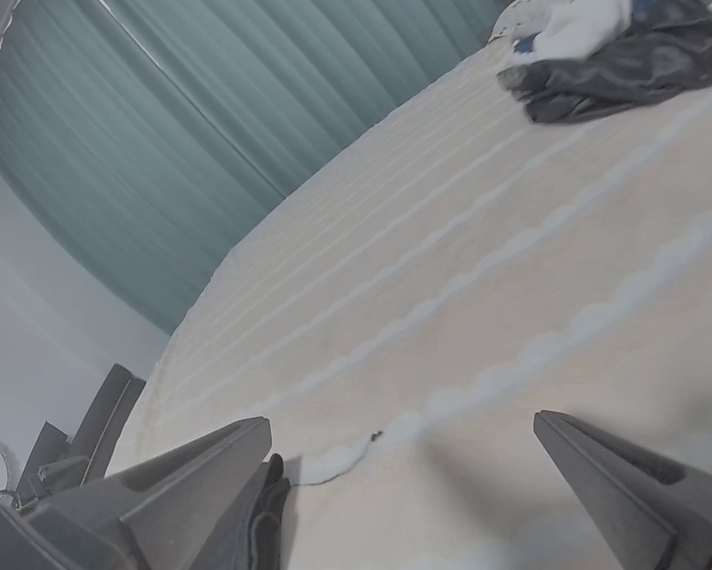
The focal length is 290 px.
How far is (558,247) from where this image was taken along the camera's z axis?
15.1 centimetres

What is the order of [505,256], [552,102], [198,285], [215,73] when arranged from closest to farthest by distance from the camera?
[505,256] → [552,102] → [215,73] → [198,285]

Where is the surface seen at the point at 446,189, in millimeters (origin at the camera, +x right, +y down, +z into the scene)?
(97, -104, 297)

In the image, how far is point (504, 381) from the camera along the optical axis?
5.09 inches

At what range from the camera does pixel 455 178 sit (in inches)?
11.86

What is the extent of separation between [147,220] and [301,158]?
1.10 m

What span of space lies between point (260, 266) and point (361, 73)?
1.15 meters

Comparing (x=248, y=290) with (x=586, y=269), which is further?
(x=248, y=290)

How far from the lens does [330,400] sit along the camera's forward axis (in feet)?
0.69

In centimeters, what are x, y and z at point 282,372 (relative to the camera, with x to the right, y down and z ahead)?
(-7.5, 8.8, 28.7)

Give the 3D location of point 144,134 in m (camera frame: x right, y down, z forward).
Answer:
(-1.228, -0.826, 1.359)

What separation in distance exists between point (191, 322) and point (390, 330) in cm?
88.7

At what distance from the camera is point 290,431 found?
219 mm

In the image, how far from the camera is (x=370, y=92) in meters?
1.28

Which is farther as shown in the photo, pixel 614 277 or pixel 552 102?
pixel 552 102

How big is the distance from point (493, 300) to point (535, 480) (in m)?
0.10

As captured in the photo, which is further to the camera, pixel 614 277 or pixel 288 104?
pixel 288 104

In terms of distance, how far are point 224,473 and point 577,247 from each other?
0.19 m

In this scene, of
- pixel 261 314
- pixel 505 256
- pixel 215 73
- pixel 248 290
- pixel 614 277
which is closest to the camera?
pixel 614 277

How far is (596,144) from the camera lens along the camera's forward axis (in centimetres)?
17.3

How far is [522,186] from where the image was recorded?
0.21m

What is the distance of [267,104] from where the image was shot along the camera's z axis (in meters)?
1.32

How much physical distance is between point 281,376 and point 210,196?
5.402 ft
